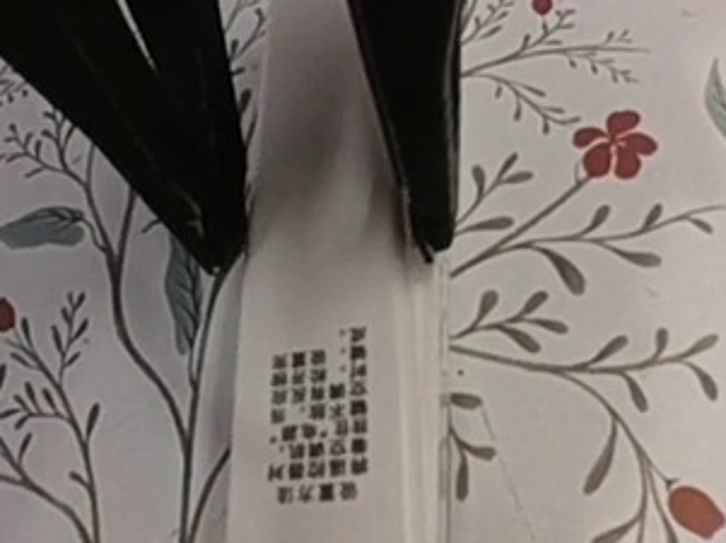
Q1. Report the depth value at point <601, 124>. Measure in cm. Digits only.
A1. 17.0

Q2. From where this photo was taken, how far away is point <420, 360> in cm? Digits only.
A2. 12.4

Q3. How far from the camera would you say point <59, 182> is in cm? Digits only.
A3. 19.2

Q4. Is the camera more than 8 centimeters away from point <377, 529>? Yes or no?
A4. Yes.

